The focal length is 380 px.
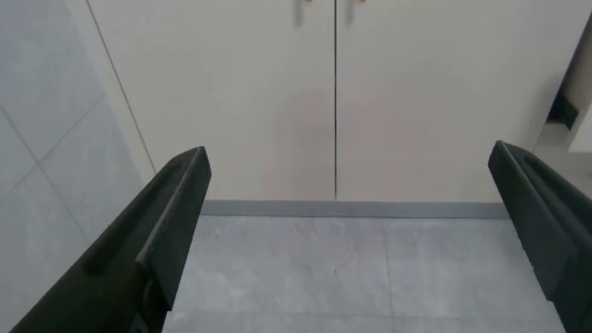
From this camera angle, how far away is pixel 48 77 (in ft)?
2.058

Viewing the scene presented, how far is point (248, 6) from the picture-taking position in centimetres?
63.8

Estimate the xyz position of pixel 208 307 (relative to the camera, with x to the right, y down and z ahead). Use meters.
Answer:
(-0.192, 0.314, 0.850)

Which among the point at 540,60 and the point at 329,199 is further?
the point at 329,199

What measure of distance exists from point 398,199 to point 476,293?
0.274 meters

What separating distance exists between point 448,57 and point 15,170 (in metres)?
0.706

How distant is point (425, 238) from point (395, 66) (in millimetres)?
483

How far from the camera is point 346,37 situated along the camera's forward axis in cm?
65.5

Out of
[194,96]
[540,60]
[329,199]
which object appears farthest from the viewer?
[329,199]

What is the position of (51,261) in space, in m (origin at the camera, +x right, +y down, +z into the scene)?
(-0.393, 0.154, 0.636)

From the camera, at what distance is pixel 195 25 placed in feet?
2.193

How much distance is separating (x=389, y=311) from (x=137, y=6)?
2.503 feet

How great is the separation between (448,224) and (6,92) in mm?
948

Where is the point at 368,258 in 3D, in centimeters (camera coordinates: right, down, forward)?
(17.9, 22.7, 92.0)

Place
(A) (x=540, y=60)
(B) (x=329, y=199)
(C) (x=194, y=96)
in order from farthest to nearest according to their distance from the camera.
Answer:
(B) (x=329, y=199)
(C) (x=194, y=96)
(A) (x=540, y=60)

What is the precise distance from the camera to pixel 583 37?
24.50 inches

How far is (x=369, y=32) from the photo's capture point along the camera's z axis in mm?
645

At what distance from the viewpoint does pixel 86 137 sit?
28.37 inches

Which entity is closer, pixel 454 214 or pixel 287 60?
pixel 287 60

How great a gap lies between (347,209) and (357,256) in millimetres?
139

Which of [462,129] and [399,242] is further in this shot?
[399,242]

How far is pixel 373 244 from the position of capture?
0.955 metres

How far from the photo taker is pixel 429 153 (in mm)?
800
